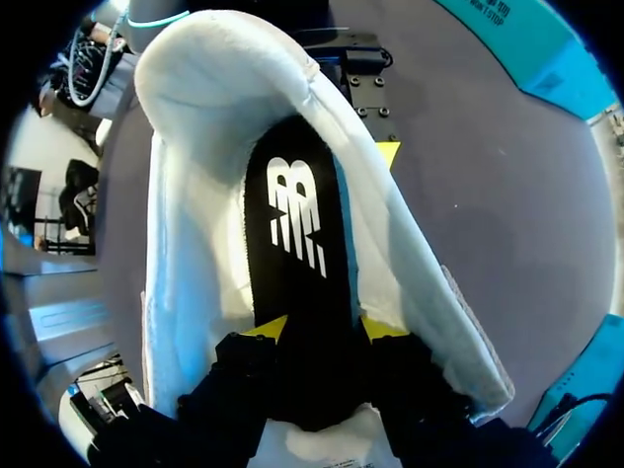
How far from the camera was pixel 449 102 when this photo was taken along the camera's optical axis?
0.395ft

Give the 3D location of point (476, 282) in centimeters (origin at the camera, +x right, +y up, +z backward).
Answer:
(11.8, -3.5, -11.3)

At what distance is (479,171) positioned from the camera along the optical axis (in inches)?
4.53

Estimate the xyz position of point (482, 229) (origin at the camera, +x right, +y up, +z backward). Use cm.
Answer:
(12.3, 0.4, -11.4)

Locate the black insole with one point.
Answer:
(295,210)

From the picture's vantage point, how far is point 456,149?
0.119 metres

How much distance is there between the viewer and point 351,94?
0.303 feet

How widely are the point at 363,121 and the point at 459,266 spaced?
0.112m

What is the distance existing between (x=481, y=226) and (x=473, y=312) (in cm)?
6.4

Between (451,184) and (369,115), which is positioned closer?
(369,115)

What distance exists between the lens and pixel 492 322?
0.107m

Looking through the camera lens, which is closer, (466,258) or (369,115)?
(369,115)

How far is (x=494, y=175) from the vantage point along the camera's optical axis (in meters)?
0.112

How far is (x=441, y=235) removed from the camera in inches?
4.72

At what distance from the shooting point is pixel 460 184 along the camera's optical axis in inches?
4.66

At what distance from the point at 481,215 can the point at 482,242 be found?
0.064 ft

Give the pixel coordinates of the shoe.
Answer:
(188, 255)
